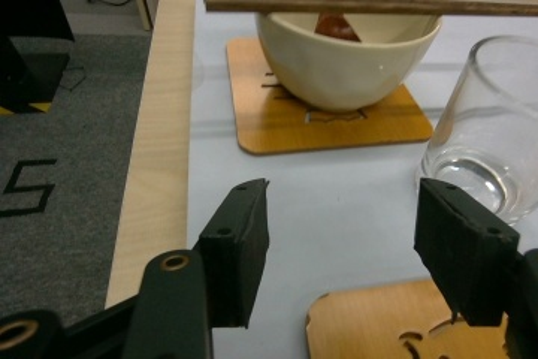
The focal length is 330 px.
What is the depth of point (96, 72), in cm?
126.4
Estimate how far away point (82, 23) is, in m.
1.481
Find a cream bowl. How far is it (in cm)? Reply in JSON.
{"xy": [336, 72], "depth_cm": 18.3}
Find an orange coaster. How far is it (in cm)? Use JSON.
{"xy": [283, 127], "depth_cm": 21.8}
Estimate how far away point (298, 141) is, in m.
0.212
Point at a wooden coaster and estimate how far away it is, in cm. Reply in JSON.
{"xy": [378, 322], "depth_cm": 13.8}
